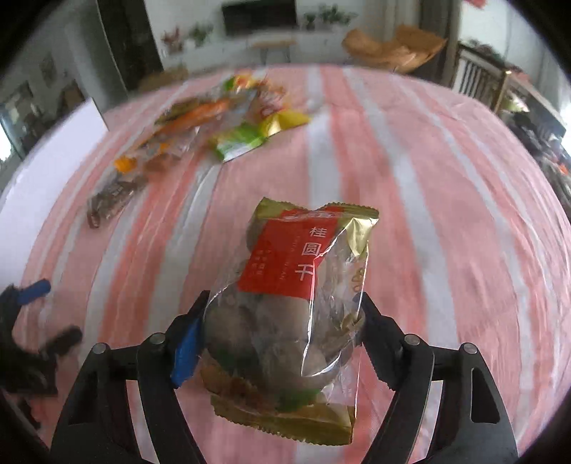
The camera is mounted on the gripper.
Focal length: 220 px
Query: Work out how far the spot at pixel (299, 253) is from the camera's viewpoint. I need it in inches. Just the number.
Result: 3.3
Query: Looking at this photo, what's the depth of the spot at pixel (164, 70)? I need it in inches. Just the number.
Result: 74.8
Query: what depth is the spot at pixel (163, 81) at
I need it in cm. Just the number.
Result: 180.3
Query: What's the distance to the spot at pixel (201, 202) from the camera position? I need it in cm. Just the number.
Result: 16.1
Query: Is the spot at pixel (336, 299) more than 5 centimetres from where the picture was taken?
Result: yes
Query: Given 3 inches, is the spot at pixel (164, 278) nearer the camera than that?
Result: no
